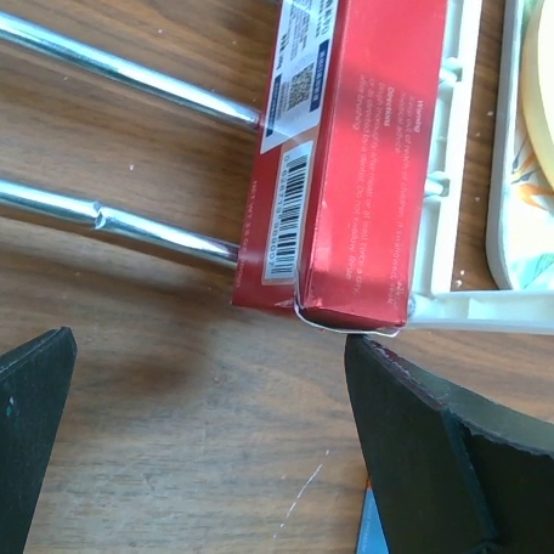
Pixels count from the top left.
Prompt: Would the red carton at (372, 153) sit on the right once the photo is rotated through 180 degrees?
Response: No.

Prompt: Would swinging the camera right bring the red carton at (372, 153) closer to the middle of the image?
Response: Yes.

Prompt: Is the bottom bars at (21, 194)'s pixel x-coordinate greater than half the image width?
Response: No.

